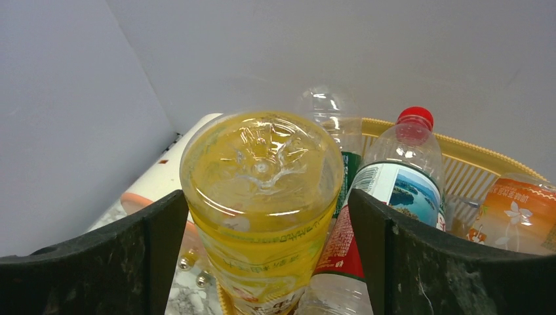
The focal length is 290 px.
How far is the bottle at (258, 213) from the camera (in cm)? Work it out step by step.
Actual size ≈ 5.7 cm
Edges: (191, 213), (332, 213)
Size in the image = 332 − 191 = 141 px
Depth = focal length × actual size / size in the image = 290 × 5.7 / 141 = 11.7 cm
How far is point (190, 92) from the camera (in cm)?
61.4
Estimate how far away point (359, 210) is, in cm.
13.2
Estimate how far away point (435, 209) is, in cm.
18.2
